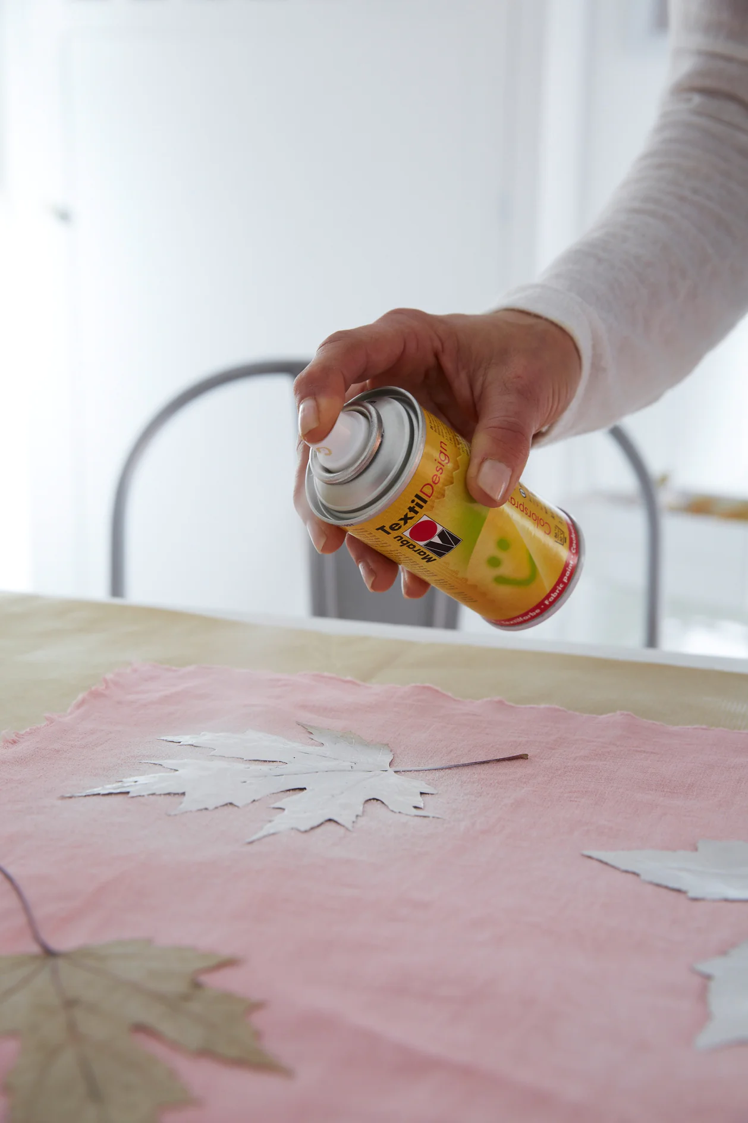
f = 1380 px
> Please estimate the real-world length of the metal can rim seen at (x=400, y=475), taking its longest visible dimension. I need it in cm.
5.9
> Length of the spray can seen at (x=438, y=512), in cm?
11.8
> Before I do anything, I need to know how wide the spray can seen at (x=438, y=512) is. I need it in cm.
5.4
